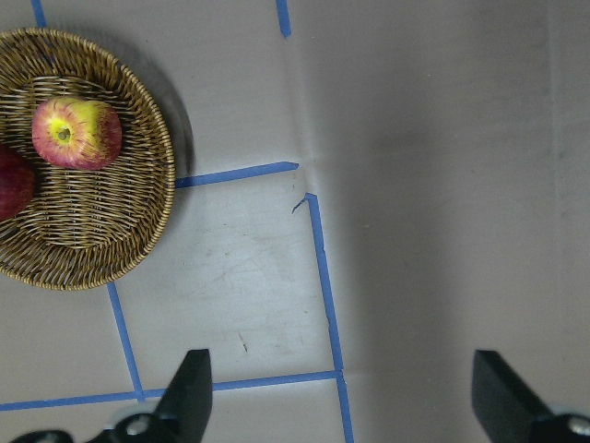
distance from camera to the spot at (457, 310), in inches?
18.1
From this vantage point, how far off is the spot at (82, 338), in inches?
19.7
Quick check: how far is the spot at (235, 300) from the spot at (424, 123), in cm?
27.1
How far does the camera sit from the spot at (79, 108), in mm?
371
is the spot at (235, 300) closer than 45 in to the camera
yes
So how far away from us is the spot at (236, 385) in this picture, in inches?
19.7
